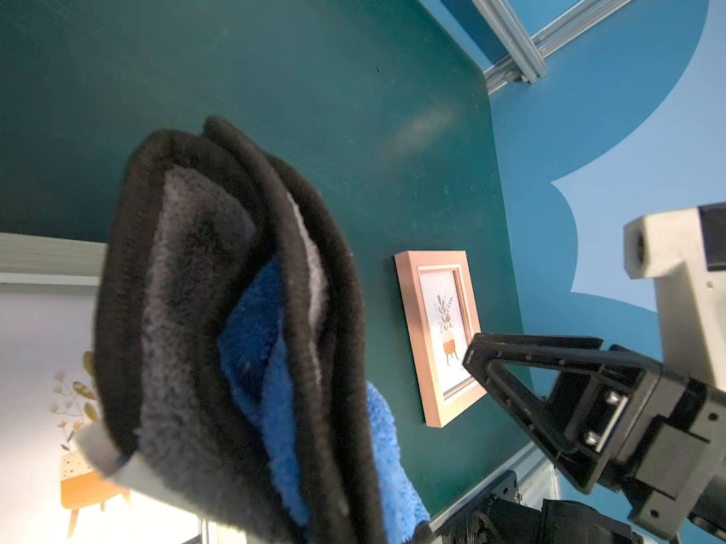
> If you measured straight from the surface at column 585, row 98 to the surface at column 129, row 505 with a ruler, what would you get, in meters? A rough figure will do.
0.77 meters
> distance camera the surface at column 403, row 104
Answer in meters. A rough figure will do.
0.41 meters
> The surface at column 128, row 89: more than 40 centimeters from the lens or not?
No
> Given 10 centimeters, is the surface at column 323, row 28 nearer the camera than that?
No
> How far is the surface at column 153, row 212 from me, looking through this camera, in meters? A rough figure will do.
0.07 meters
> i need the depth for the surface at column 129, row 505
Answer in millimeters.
156 millimeters
